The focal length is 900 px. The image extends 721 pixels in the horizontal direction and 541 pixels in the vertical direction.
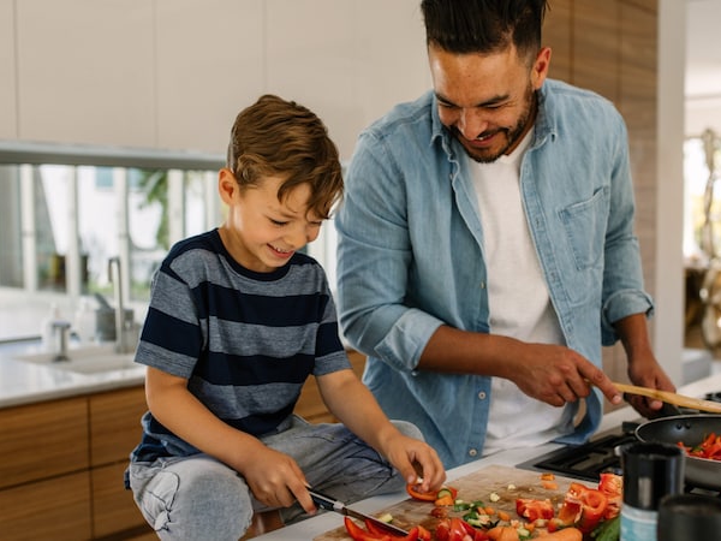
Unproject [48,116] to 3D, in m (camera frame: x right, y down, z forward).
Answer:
(-0.93, -0.46, 2.76)

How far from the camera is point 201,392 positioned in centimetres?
147

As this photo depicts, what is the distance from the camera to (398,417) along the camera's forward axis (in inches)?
73.0

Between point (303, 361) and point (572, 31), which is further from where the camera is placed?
point (572, 31)

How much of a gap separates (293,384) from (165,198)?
2.55 metres

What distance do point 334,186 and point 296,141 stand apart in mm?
97

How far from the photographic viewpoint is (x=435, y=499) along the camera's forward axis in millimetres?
1258

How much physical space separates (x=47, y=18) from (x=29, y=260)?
122cm

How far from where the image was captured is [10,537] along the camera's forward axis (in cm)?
250

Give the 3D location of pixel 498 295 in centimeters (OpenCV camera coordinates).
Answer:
(27, 5, 176)

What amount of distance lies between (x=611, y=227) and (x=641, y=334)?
26 cm

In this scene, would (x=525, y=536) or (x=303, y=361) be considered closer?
(x=525, y=536)

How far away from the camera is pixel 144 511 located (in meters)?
1.29

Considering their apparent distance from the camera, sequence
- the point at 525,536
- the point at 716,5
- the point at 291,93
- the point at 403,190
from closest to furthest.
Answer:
the point at 525,536
the point at 403,190
the point at 291,93
the point at 716,5

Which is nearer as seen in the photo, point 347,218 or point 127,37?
point 347,218

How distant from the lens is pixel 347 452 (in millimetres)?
1502

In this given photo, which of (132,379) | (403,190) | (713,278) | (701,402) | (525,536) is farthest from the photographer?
(713,278)

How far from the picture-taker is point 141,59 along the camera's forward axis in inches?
116

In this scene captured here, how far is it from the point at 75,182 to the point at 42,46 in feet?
3.40

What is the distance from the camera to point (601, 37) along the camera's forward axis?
14.5 feet

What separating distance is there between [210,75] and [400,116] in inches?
59.8

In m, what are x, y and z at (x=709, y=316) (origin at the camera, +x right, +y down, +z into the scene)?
(3.33, 0.44, 8.48)

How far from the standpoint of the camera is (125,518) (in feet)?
9.01
